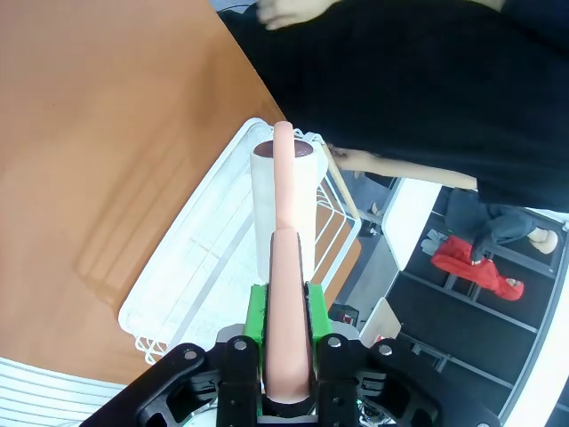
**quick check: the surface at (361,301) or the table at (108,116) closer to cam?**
table at (108,116)

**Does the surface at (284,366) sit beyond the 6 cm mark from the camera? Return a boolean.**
True

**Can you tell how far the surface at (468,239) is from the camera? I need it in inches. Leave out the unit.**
83.9

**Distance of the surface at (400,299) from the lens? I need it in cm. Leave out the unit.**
476.9

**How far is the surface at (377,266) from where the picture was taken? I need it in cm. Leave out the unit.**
417.4

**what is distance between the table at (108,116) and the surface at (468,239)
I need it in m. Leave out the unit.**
2.407

